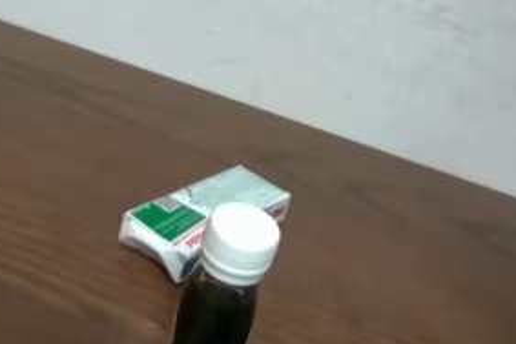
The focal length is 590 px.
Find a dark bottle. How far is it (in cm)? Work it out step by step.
Pixel: (241, 237)
Opposite edges: (177, 309), (248, 332)
Size in the image = sqrt((248 - 177)**2 + (332 - 309)**2) = 75 px
Real size ~ 3.2 cm
Depth = focal length * real size / size in the image = 590 * 3.2 / 75 = 25.2 cm
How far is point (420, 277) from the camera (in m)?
0.45
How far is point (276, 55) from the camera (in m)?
0.59
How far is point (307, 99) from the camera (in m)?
0.61
